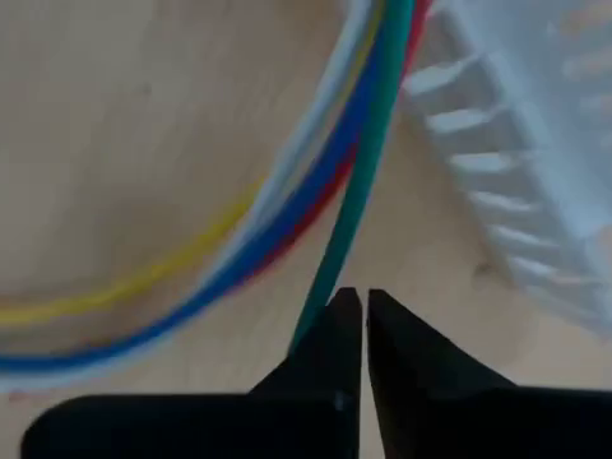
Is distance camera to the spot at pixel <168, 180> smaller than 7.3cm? no
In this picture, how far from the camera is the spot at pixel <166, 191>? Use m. 0.13m
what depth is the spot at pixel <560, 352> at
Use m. 0.18m
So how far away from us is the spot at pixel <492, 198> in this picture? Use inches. 6in
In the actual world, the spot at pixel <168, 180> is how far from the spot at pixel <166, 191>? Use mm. 4mm
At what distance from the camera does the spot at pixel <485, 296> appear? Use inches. 7in
